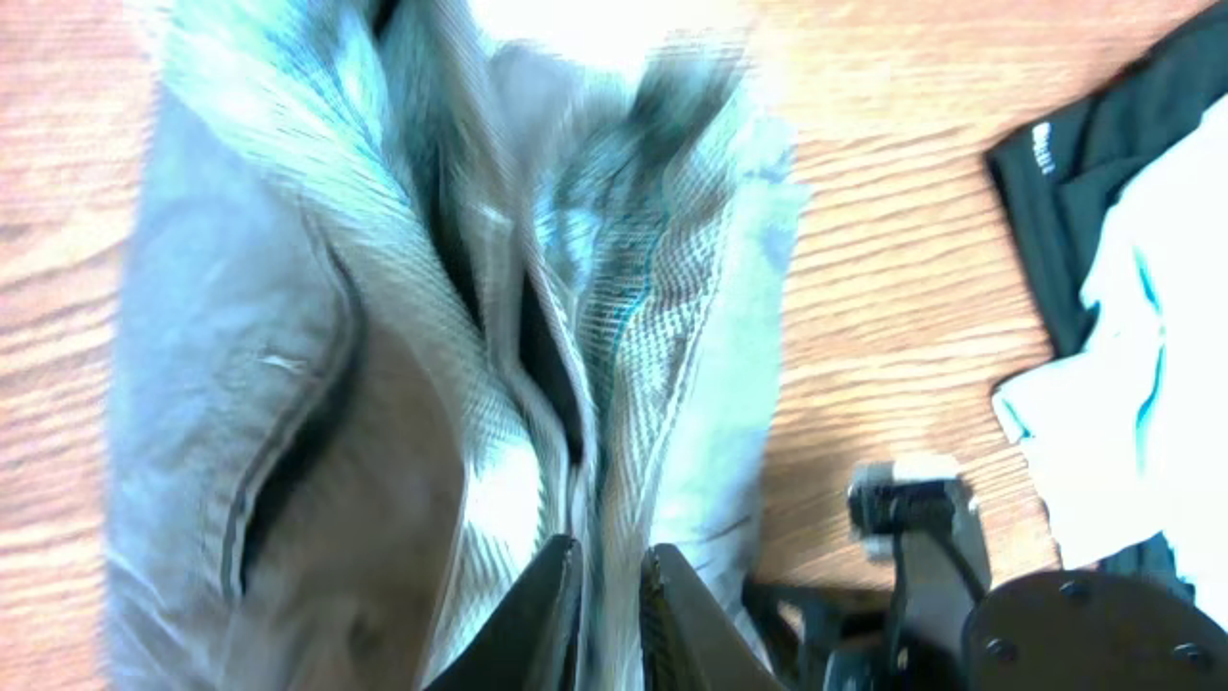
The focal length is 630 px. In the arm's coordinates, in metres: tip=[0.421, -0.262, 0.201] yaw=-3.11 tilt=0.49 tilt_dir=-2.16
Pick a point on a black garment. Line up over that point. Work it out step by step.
Black garment: at (1063, 164)
Where the gripper would land: (487, 400)
Offset right in the picture ≈ 0.338 m
Offset up in the picture ≈ 0.129 m
Picture right, in the arm's axes = (cos(yaw), sin(yaw)) = (cos(-3.11), sin(-3.11)) = (-1.000, -0.032)
Picture up, in the arm's axes = (-sin(yaw), cos(yaw)) = (0.032, -1.000)
Move = offset right × picture right + offset up × picture up = 0.338 × (-1.000, -0.032) + 0.129 × (0.032, -1.000) = (-0.334, -0.140) m
Goal = tip + move = (0.421, -0.262) + (-0.334, -0.140) = (0.087, -0.402) m
Length of the move = √((-0.334)² + (-0.140)²) = 0.362 m
Lined up already (within 0.02 m)? 0.362 ≥ 0.02, so no
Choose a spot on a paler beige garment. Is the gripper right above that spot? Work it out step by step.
Paler beige garment: at (449, 338)
Where the gripper would land: (487, 400)
Offset right in the picture ≈ -0.015 m
Offset up in the picture ≈ 0.025 m
Picture right, in the arm's axes = (cos(yaw), sin(yaw)) = (cos(-3.11), sin(-3.11)) = (-1.000, -0.032)
Picture up, in the arm's axes = (-sin(yaw), cos(yaw)) = (0.032, -1.000)
Move = offset right × picture right + offset up × picture up = -0.015 × (-1.000, -0.032) + 0.025 × (0.032, -1.000) = (0.016, -0.025) m
Goal = tip + move = (0.421, -0.262) + (0.016, -0.025) = (0.437, -0.287) m
Length of the move = √(0.016² + (-0.025)²) = 0.030 m
Lined up (within 0.02 m)? 0.030 ≥ 0.02, so no
